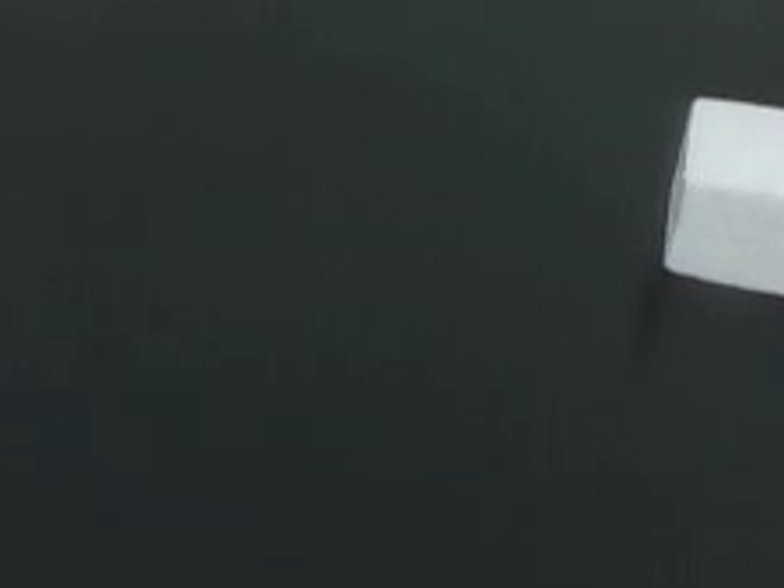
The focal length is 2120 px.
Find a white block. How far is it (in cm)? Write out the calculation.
Position in the image: (757, 201)
Edges: (739, 289), (769, 106)
Apparent size = √((769 - 739)² + (289 - 106)²) = 185 px
Real size ≈ 4.3 cm
Depth = focal length × real size / apparent size = 2120 × 4.3 / 185 = 49.3 cm
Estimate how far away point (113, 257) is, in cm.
46.4
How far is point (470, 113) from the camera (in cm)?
52.0
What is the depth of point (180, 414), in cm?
42.6
